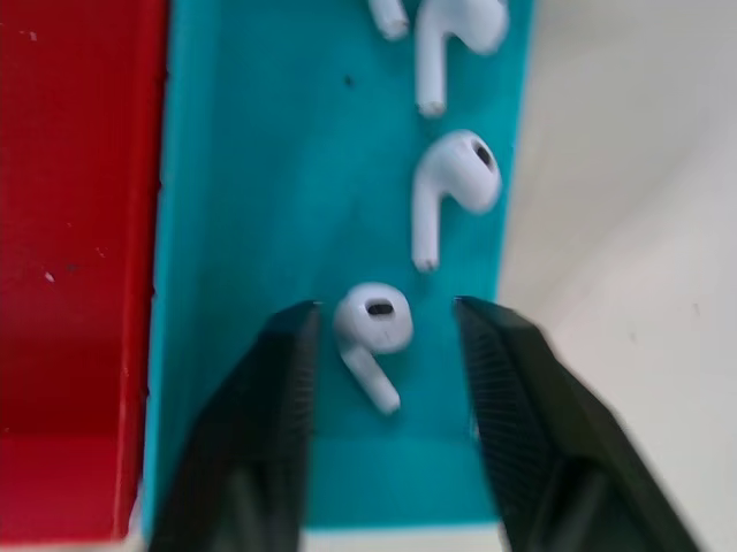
> How much farther from the camera is the spot at pixel (403, 359) than the spot at pixel (179, 245)? Use a full sentence.
Measured from the camera, the spot at pixel (403, 359) sits behind the spot at pixel (179, 245) by 3.5 cm.
> Looking at this photo, what's the depth of the spot at pixel (270, 196)? Use a full sentence.
Measured from the camera, the spot at pixel (270, 196) is 10.5 cm away.
> Which is the more distant of the spot at pixel (620, 144) and the spot at pixel (472, 162)? Use a full sentence.
Of the spot at pixel (620, 144) and the spot at pixel (472, 162), the one sitting further away is the spot at pixel (620, 144).
> Looking at this photo, what's the depth of the spot at pixel (303, 240)? Use a full sentence.
Looking through the camera, the spot at pixel (303, 240) is about 10.8 cm away.
> How far does the camera sit from the spot at pixel (400, 352)? Use a full sentence.
Measured from the camera, the spot at pixel (400, 352) is 11.4 cm away.
